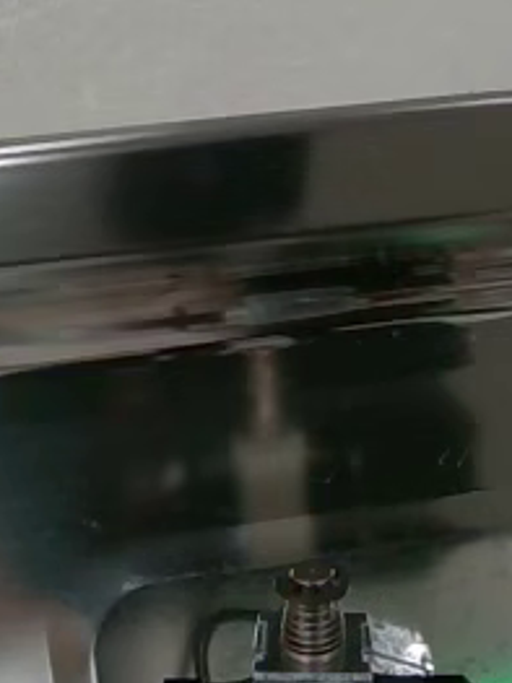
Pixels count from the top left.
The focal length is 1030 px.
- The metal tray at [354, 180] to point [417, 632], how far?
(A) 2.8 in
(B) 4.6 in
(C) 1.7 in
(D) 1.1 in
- (A) 2.8 in
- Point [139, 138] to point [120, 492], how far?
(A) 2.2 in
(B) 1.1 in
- (A) 2.2 in
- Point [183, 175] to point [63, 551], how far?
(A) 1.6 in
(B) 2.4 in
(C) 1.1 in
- (B) 2.4 in
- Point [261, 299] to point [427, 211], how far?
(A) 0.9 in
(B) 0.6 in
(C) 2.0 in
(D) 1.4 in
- (D) 1.4 in
